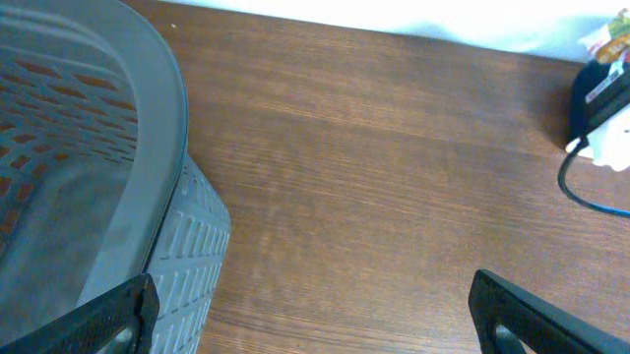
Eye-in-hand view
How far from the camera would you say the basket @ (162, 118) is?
around 13.0 cm

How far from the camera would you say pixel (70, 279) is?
around 35.5 cm

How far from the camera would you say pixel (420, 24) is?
around 44.2 cm

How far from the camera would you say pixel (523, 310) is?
around 7.3 cm

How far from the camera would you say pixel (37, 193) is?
around 36.9 cm

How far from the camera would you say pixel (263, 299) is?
around 37.1 cm

